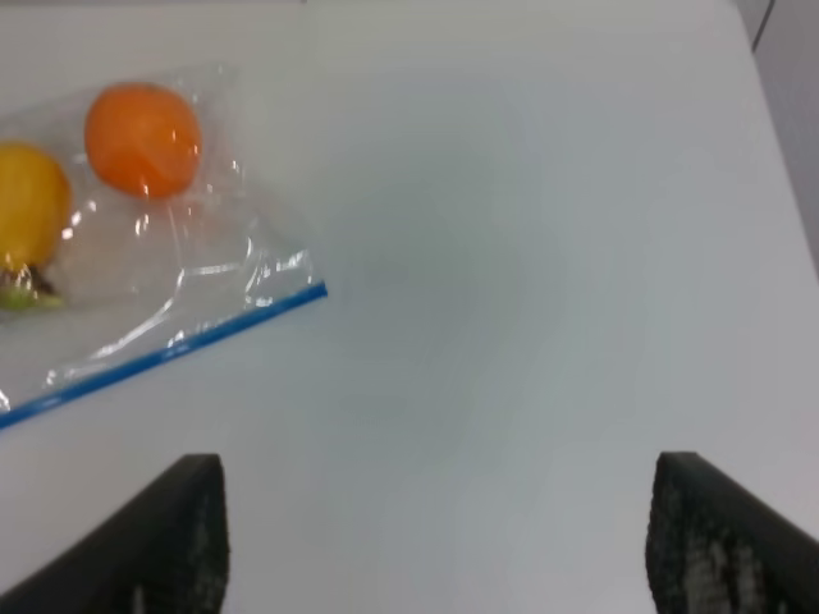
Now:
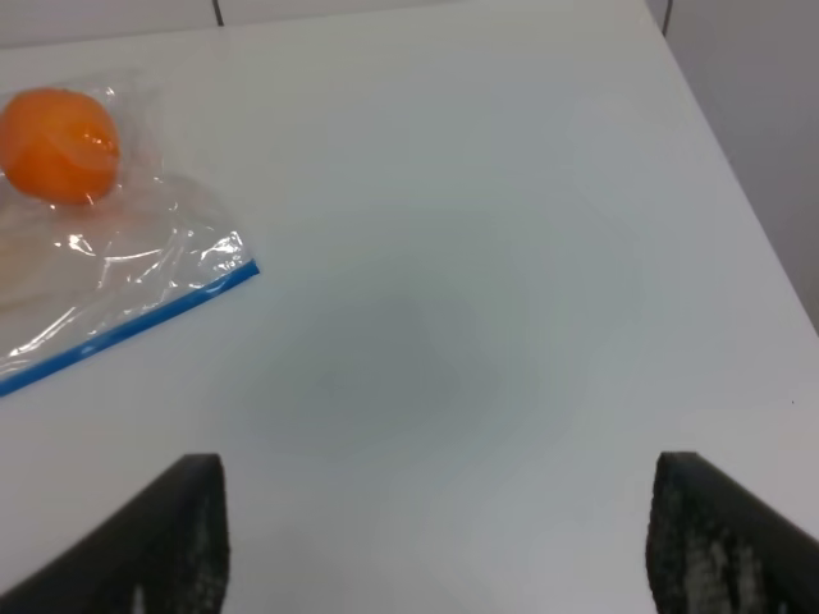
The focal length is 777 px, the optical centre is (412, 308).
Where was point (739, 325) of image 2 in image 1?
[780, 403]
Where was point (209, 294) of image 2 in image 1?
[277, 310]
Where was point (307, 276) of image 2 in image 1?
[371, 303]
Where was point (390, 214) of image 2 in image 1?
[456, 243]
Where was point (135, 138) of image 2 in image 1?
[215, 133]
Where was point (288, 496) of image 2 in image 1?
[339, 527]
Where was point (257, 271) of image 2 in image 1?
[324, 293]
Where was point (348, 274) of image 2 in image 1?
[410, 304]
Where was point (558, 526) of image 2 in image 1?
[582, 587]
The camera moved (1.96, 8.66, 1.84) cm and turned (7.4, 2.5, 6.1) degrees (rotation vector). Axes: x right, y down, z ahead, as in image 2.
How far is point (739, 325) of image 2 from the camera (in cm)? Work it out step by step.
Match in image 1: (780, 403)
Lens distortion: small
With the camera's turn undone = (780, 403) rotated by (-7.4, -2.5, -6.1) degrees = (760, 466)
Disparity in y = 466 - 325 = 141 px
Pixels from centre = 466 - 308 = 158 px
Depth = (focal length * move down - pixels from centre * move ahead) / disparity = (777 * 8.66 - 158 * 1.84) / 141 = (6728.82 - 290.72) / 141 = 6438.1 / 141 = 45.7 cm
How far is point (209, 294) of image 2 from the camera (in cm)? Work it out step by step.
Match in image 1: (277, 310)
Lens distortion: small
With the camera's turn undone = (277, 310) rotated by (-7.4, -2.5, -6.1) degrees = (247, 428)
Disparity in y = 428 - 294 = 134 px
Pixels from centre = 428 - 308 = 120 px
Depth = (focal length * move down - pixels from centre * move ahead) / disparity = (777 * 8.66 - 120 * 1.84) / 134 = (6728.82 - 220.8) / 134 = 6508.02 / 134 = 48.6 cm
